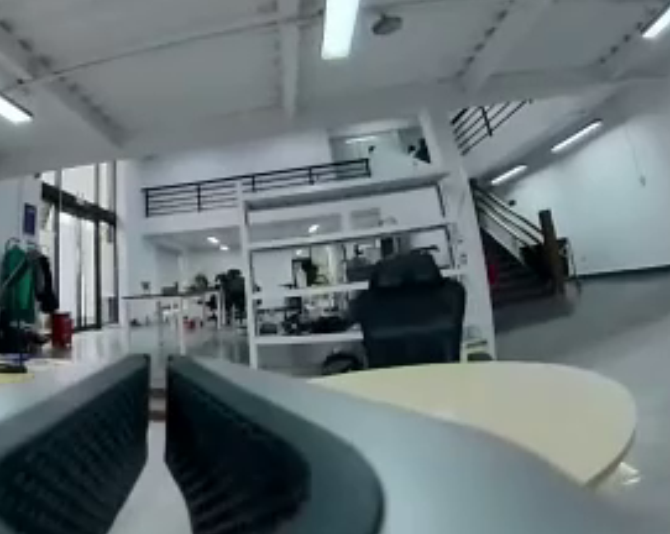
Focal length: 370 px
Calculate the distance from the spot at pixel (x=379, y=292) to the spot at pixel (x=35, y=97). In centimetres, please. 316.6 centimetres
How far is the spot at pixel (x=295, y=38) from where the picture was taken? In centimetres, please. 232.9 centimetres
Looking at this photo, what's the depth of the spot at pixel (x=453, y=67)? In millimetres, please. 3695 millimetres
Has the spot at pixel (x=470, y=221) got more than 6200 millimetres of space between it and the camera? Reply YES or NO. NO
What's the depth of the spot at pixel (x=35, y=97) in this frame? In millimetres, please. 2283 millimetres
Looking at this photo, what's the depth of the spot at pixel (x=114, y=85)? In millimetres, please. 2527 millimetres
